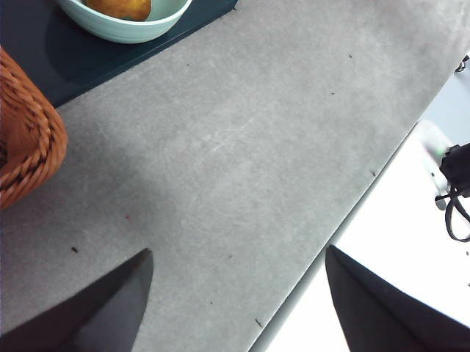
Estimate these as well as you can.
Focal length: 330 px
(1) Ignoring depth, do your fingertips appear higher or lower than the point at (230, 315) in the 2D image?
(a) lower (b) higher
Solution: b
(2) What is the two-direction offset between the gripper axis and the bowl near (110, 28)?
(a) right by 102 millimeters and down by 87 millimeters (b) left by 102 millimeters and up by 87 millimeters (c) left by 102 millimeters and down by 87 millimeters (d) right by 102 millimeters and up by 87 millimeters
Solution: b
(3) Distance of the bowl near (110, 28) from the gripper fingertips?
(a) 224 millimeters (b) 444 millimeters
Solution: a
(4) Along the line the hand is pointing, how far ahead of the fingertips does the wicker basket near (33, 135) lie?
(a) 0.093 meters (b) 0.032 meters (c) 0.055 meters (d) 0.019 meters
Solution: a
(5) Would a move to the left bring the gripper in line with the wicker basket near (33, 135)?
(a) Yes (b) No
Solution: a
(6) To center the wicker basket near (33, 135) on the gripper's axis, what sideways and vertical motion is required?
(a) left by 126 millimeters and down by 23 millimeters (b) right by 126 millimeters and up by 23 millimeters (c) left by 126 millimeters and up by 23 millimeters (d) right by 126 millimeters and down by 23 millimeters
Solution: c
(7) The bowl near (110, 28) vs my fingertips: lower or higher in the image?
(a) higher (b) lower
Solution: a
